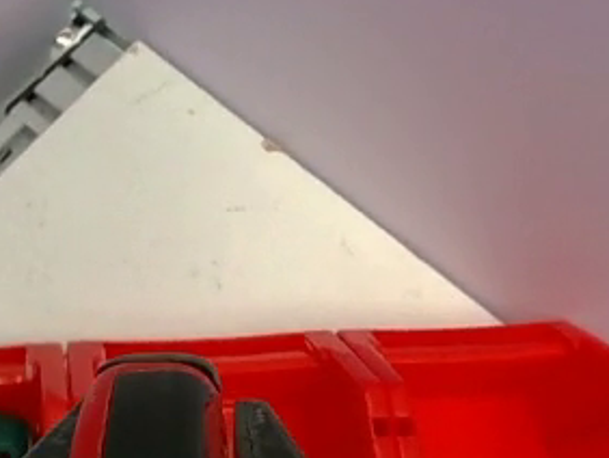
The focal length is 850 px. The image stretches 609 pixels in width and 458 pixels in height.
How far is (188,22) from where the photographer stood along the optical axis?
414 millimetres

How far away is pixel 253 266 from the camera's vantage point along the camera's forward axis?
1.341 ft

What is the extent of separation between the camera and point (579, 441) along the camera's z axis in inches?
14.99

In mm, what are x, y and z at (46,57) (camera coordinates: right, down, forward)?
(-137, -91, 446)

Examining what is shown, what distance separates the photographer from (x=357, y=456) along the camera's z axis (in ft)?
1.034

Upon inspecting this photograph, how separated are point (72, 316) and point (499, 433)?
0.679 ft

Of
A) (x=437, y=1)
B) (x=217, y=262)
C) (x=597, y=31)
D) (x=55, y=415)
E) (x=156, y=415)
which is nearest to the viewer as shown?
(x=156, y=415)

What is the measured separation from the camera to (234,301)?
1.307 feet

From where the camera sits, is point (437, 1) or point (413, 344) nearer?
point (437, 1)

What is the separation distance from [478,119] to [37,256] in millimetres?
202

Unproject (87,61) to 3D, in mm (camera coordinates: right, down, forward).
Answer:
(-114, -87, 442)

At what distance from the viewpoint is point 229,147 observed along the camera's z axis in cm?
43.4

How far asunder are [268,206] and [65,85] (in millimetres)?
123

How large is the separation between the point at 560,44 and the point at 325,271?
15.6cm

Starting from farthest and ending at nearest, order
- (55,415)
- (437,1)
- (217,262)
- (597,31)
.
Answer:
(217,262) > (437,1) > (597,31) > (55,415)

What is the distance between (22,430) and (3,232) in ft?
0.347

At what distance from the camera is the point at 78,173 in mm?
406

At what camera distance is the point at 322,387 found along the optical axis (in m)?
0.345

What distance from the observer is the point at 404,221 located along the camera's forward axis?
0.427 metres

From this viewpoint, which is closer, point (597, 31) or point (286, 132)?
point (597, 31)

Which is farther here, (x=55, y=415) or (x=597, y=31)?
(x=597, y=31)

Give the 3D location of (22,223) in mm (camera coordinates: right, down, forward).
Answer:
(-133, -3, 388)

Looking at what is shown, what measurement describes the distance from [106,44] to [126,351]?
0.595 feet
